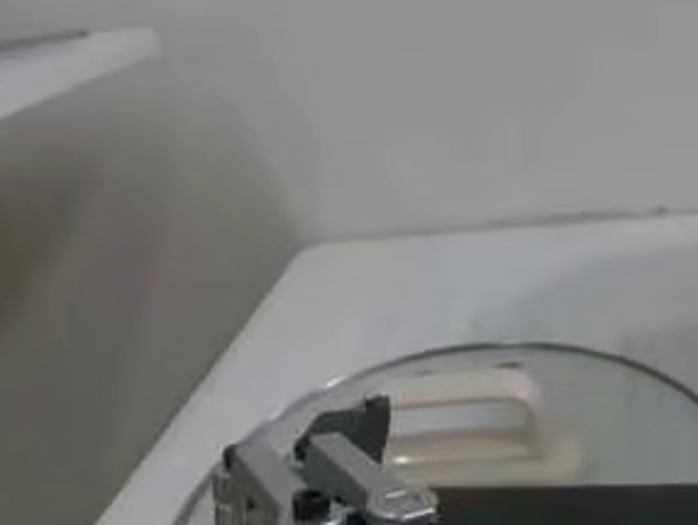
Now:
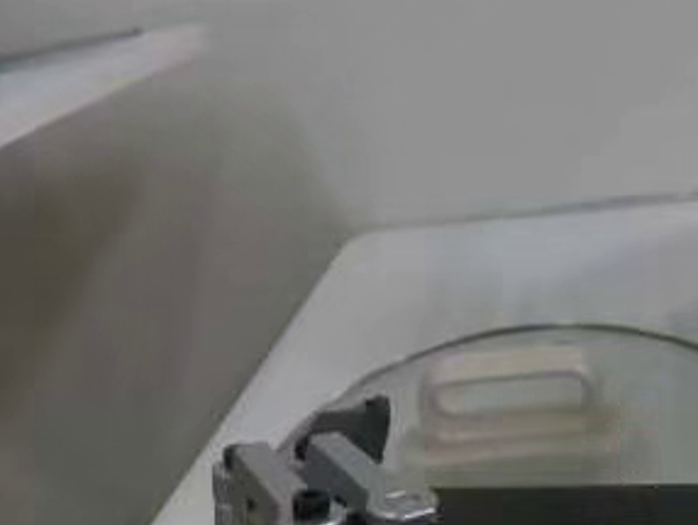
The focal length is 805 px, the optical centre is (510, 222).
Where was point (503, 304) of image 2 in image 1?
[455, 320]
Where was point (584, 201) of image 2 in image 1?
[542, 216]
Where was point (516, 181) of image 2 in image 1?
[473, 195]
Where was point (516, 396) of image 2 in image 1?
[459, 421]
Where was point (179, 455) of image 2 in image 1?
[122, 466]
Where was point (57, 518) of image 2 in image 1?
out of view
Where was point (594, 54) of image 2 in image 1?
[554, 69]
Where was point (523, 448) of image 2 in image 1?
[465, 474]
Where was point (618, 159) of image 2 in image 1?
[577, 175]
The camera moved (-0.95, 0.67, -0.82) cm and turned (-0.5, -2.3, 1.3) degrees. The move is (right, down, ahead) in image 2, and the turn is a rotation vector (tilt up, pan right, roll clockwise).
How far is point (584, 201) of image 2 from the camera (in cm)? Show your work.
In image 1: (542, 216)
Lens distortion: small
With the camera's turn undone = (542, 216) rotated by (0.5, 2.3, -1.3) degrees = (574, 208)
Parallax in x = 574 - 584 = -10 px
Pixels from centre = 574 - 510 = 64 px
Depth = (focal length * move right - pixels from centre * move ahead) / parallax = (805 * (-0.95) - 64 * (-0.82)) / (-10) = (-764.75 - (-52.48)) / (-10) = -712.27 / (-10) = 71.2 cm
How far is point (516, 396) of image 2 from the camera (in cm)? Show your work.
In image 1: (459, 421)
Lens distortion: small
With the camera's turn undone = (459, 421) rotated by (0.5, 2.3, -1.3) degrees = (496, 414)
Parallax in x = 496 - 516 = -20 px
Pixels from centre = 496 - 510 = -14 px
Depth = (focal length * move right - pixels from centre * move ahead) / parallax = (805 * (-0.95) - (-14) * (-0.82)) / (-20) = (-764.75 - 11.48) / (-20) = -776.23 / (-20) = 38.8 cm
